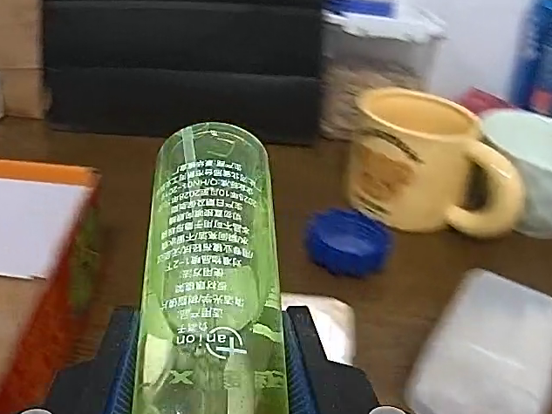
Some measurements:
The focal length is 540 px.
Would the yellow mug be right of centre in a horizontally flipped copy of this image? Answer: No
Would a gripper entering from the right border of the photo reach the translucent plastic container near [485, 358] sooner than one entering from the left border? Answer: Yes
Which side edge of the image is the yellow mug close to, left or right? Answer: Right
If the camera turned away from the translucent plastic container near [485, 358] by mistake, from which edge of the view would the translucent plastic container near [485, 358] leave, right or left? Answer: Right
